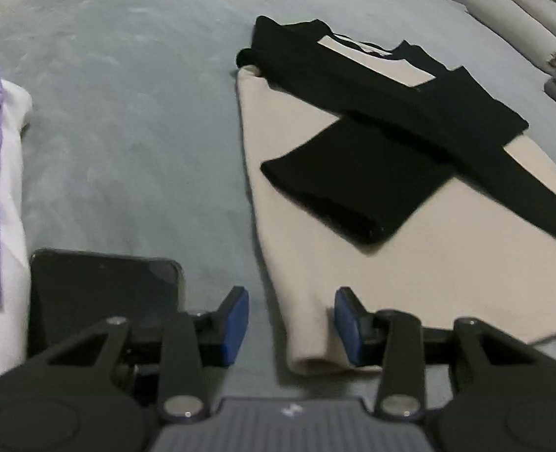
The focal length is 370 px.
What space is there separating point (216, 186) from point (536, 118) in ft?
1.96

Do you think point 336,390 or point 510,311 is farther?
point 510,311

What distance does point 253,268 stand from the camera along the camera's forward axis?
18.6 centimetres

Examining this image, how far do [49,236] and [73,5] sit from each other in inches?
16.31

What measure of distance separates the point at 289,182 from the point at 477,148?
22.7 centimetres

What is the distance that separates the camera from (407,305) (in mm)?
184

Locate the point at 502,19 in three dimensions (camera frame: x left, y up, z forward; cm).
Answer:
(-85.1, 78.4, 104.5)

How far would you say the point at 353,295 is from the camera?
0.13 m

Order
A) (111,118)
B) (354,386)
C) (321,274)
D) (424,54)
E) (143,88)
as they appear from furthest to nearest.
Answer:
(424,54) → (143,88) → (111,118) → (321,274) → (354,386)

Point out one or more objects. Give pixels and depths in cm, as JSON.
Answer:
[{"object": "dark phone", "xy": [101, 291], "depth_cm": 15.1}]

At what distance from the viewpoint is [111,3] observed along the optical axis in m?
0.41

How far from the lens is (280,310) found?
0.17 m

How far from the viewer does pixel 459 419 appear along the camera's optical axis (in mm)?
51

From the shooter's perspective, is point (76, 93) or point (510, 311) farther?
point (76, 93)

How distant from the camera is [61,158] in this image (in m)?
0.20

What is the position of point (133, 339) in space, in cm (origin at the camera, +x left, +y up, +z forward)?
(3.9, -3.0, 8.9)

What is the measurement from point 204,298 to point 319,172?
119 mm

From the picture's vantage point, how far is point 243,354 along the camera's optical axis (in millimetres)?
155
